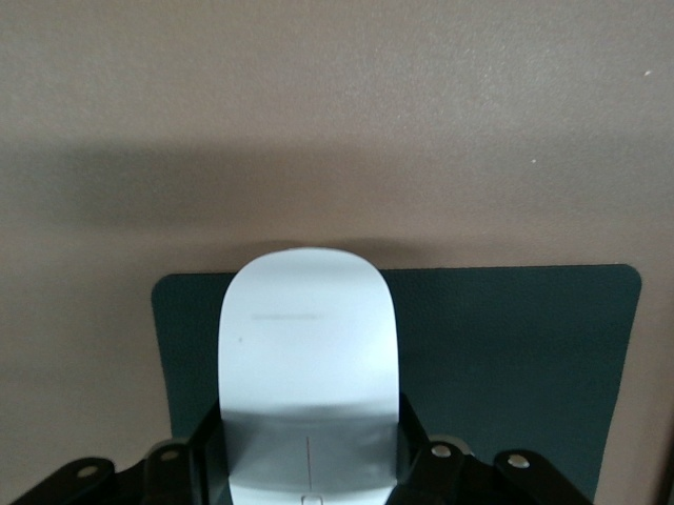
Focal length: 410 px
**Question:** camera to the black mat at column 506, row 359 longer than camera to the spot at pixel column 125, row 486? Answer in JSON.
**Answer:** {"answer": true}

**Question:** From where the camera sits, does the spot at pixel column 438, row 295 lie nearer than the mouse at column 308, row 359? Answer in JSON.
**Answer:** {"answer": false}

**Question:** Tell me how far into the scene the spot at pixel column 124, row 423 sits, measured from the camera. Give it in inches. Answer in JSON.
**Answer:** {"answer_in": 7.2}

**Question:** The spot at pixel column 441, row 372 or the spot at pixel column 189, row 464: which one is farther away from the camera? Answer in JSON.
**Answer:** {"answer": "spot at pixel column 441, row 372"}

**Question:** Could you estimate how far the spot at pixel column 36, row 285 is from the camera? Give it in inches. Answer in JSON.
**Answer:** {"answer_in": 6.4}

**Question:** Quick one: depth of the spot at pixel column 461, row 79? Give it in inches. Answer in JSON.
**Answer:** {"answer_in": 5.8}

